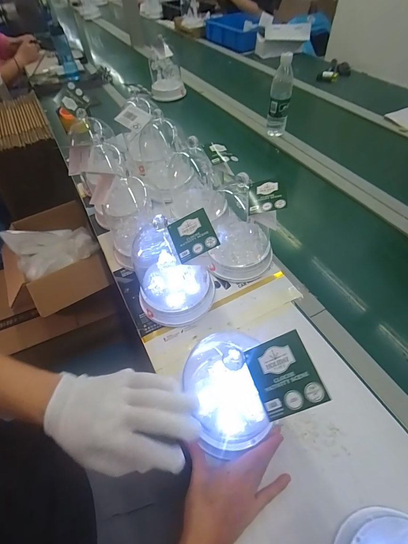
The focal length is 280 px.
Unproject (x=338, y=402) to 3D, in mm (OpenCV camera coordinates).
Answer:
(216, 209, 441)

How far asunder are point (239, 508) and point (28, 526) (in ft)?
0.77

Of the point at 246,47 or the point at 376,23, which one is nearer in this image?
the point at 376,23

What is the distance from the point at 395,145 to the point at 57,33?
150.2 centimetres

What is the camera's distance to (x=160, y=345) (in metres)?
0.52

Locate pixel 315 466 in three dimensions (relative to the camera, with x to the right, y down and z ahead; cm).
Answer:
(16.0, 27.8, 39.3)

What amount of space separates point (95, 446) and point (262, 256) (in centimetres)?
43.6

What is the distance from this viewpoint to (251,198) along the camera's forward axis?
0.47m

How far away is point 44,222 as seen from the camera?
1171 millimetres

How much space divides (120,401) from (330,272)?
1024 mm

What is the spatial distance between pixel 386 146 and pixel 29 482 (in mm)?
1334

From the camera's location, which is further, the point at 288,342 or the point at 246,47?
the point at 246,47

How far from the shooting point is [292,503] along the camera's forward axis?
0.37 metres

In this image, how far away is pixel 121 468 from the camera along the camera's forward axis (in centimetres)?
27.9

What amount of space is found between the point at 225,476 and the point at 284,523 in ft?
0.33

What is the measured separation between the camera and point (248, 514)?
0.35 m

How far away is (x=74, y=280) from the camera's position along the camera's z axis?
967 mm

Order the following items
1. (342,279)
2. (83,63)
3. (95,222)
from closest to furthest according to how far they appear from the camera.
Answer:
(95,222)
(342,279)
(83,63)

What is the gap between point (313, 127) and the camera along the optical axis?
1203mm

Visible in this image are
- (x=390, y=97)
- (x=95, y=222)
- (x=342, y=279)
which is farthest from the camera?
(x=390, y=97)

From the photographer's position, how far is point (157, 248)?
22.98 inches

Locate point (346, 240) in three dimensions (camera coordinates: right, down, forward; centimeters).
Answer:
(56.0, -12.3, 108.3)

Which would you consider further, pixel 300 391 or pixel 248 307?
pixel 248 307
